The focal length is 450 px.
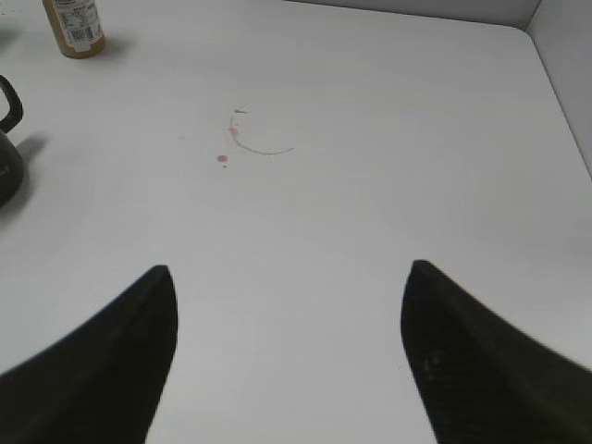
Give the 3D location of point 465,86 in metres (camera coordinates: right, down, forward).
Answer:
(0.197, -0.139, 0.536)

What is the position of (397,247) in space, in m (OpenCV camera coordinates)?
(0.085, 0.036, 0.389)

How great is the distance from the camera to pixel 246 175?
1.401 feet

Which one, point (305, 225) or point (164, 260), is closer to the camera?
point (164, 260)

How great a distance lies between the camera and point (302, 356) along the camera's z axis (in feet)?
1.069

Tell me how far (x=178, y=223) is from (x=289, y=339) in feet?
0.451

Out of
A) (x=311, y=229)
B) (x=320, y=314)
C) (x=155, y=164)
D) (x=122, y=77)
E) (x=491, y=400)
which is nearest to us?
(x=491, y=400)

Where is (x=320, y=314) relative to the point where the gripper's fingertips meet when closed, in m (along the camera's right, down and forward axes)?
(0.018, 0.058, 0.226)

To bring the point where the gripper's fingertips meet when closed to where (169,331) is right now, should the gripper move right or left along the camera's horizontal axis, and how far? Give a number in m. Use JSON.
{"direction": "left", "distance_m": 0.030}

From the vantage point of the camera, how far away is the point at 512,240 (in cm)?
40.2

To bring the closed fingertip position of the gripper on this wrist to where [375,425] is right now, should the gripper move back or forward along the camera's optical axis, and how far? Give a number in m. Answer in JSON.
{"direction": "forward", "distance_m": 0.180}

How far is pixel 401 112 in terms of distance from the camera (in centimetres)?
49.9

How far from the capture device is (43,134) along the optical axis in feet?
1.445

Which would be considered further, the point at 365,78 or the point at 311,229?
the point at 365,78

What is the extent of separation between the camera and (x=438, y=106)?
1.670 ft

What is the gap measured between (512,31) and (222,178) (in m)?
0.464

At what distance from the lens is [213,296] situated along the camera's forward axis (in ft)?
1.146

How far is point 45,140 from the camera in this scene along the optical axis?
1.431 feet

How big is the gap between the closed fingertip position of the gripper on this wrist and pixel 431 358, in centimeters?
3.7

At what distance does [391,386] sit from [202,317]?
14.4 centimetres

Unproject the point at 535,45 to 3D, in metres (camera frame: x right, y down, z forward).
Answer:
(0.314, -0.211, 0.606)

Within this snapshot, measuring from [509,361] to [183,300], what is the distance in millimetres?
300

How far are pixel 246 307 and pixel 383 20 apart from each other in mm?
450

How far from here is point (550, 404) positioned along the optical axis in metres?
0.063

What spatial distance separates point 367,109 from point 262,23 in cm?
20.1

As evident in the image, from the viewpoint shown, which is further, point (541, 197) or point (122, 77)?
point (122, 77)

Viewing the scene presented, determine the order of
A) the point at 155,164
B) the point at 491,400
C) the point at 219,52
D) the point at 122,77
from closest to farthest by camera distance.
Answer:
the point at 491,400 → the point at 155,164 → the point at 122,77 → the point at 219,52
